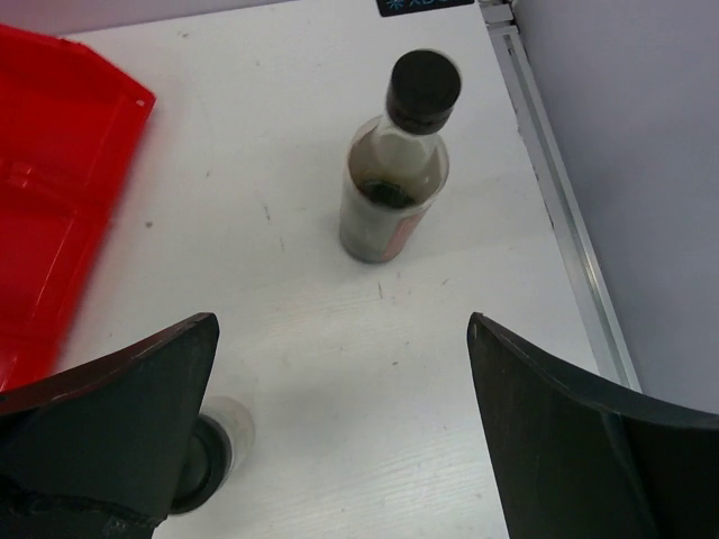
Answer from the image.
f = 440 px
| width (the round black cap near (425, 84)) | 2.9 centimeters |
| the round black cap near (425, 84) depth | 18.9 centimeters |
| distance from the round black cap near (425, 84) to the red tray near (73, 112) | 40.1 centimeters |
